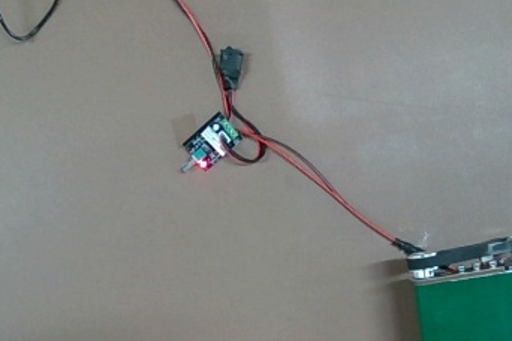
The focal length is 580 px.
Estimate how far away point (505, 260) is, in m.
0.538
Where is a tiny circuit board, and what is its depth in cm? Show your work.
Location: (216, 135)
Opposite edges: (183, 166), (231, 126)
Apparent size = sqrt((231 - 183)^2 + (166 - 126)^2) = 62 px
True size ≈ 6.1 cm
Depth = focal length * true size / apparent size = 580 * 6.1 / 62 = 57.1 cm
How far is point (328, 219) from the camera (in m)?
0.577
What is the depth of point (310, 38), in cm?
56.2
